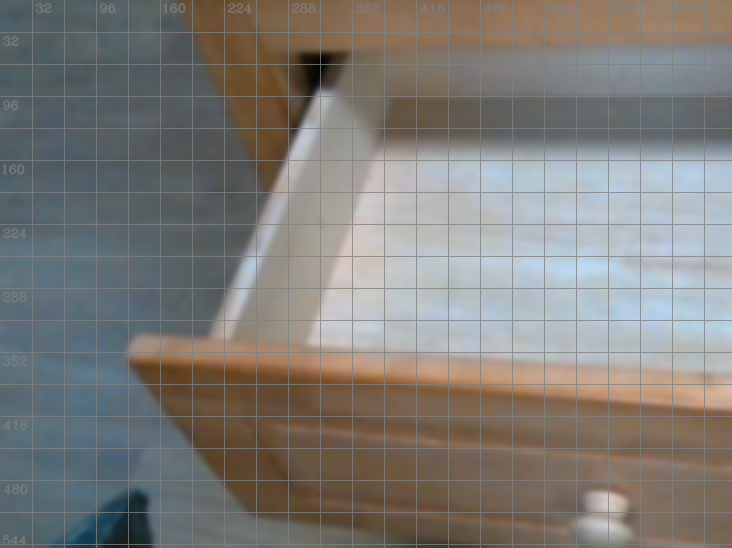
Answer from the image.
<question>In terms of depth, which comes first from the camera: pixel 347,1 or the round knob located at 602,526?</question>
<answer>The round knob located at 602,526</answer>
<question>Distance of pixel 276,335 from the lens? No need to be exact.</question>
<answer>45 centimeters</answer>
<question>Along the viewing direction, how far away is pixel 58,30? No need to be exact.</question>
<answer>138 centimeters</answer>
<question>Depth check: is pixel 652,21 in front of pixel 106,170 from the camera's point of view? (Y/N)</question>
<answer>Y</answer>
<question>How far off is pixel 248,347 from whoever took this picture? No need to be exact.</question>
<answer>35 centimeters</answer>
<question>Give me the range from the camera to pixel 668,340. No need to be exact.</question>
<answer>43 centimeters</answer>
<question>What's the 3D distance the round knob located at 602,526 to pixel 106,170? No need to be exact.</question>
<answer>92 centimeters</answer>
